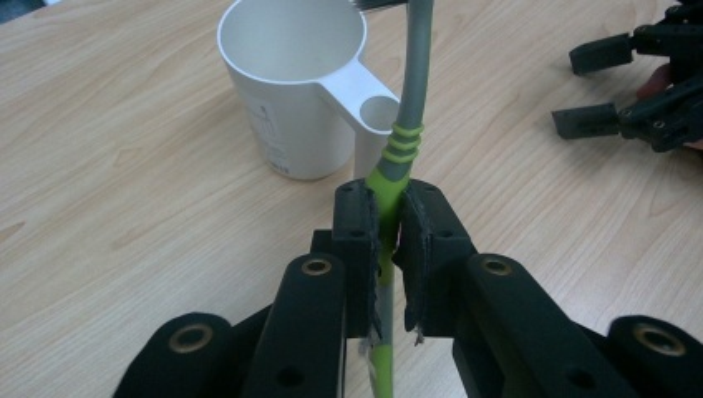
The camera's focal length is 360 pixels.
Say which is nearer to the lens: the green-and-grey toothbrush at (407, 125) or the white cup at (290, 92).
A: the green-and-grey toothbrush
B: the white cup
Answer: A
the camera and point (269, 83) more than 7 cm apart?
A: No
B: Yes
Answer: B
Tell me if point (453, 241) is farther away than point (484, 42).
A: Yes
B: No
Answer: B
Say how much deeper point (82, 199) sits than point (295, 143).
A: 0.5 cm
B: 1.0 cm
C: 3.3 cm
D: 1.8 cm
Answer: C
What depth does the camera see point (523, 148) at?
A: 17.4 cm
B: 27.3 cm
Answer: B
Estimate the camera's range to point (196, 218).
A: 23.8 cm
B: 15.1 cm
C: 37.4 cm
D: 9.6 cm
Answer: A
